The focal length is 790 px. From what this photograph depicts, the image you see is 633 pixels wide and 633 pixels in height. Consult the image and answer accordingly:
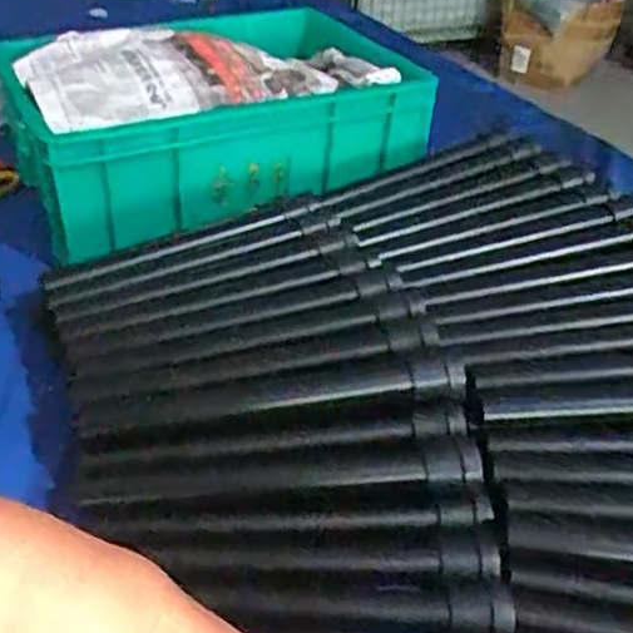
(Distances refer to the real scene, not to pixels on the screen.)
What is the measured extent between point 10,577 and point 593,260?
0.529 meters

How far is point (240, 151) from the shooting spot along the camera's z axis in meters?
0.750

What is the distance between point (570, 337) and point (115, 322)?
0.335 metres

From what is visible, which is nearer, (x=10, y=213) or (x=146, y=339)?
(x=146, y=339)

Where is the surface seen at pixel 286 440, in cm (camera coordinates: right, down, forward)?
(-1.9, 8.0, 50.7)

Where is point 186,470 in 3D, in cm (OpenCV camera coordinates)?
(-8.3, 9.8, 49.5)

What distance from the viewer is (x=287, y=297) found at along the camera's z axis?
592 mm

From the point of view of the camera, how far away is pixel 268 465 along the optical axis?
1.637ft

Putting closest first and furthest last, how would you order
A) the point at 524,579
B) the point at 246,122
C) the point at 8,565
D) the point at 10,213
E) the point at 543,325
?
the point at 8,565 → the point at 524,579 → the point at 543,325 → the point at 246,122 → the point at 10,213

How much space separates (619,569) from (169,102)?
0.537m

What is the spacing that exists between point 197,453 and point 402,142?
45.0cm

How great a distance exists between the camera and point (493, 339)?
57.8 cm

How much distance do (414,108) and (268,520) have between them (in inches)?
19.18

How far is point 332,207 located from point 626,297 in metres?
0.263

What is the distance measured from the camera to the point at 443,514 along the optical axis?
489 millimetres

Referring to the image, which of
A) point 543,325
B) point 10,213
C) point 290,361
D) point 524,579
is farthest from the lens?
point 10,213

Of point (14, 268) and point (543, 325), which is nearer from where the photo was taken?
point (543, 325)

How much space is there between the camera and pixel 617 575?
0.452m

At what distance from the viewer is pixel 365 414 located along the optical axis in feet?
1.674

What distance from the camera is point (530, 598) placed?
1.459ft

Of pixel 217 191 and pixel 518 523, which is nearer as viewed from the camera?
pixel 518 523

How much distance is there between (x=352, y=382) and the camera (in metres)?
0.515

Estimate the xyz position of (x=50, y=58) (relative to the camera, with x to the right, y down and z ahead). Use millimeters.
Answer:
(-273, -265, 807)
